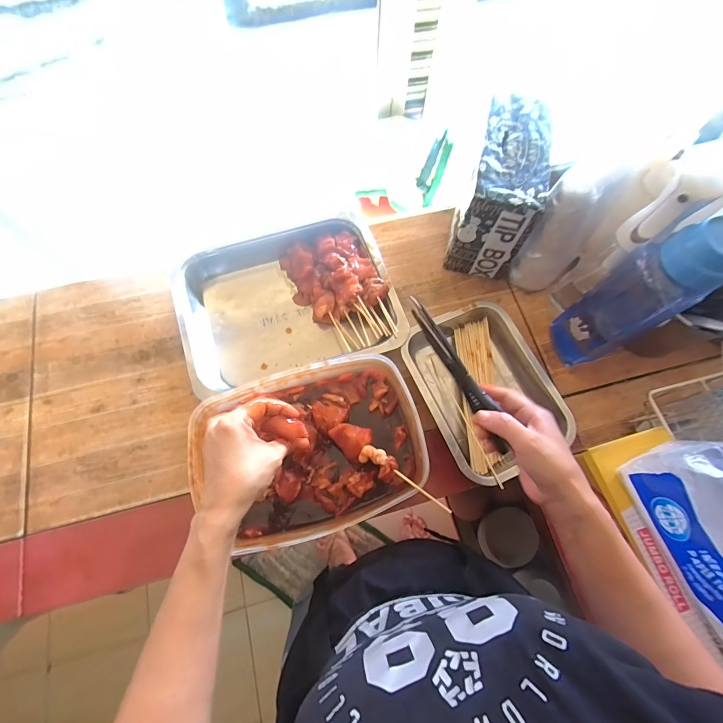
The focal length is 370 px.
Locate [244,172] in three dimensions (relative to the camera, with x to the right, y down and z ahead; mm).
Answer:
(-409, -664, 1307)

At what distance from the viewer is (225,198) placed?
1.295m

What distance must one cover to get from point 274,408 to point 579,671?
308 millimetres

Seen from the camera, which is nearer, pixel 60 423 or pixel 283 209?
pixel 60 423

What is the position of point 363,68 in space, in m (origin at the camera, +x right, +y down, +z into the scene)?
(0.005, -0.862, 1.097)

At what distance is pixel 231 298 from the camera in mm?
634

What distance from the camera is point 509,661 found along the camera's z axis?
0.687 ft

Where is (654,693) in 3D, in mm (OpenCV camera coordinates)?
(152, 172, 194)

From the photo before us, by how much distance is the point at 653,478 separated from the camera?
40.7 cm

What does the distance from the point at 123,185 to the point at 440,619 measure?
140.1 cm

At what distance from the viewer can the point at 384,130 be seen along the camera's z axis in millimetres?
1173

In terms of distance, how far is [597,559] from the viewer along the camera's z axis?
0.330 metres

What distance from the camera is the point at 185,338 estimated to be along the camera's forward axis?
0.555 metres

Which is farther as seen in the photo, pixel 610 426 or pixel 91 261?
pixel 91 261

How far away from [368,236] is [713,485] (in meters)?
0.539

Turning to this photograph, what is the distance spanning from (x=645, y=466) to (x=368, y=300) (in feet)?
1.343

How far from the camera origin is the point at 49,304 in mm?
622

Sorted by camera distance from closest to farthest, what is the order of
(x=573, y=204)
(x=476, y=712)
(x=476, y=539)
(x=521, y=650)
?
(x=476, y=712) → (x=521, y=650) → (x=573, y=204) → (x=476, y=539)

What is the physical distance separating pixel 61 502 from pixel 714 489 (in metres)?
0.786

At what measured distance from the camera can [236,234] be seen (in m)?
1.318

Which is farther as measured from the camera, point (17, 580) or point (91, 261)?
point (91, 261)

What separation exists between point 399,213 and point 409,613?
1140 millimetres

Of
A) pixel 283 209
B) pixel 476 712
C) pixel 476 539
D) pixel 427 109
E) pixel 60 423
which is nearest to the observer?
pixel 476 712
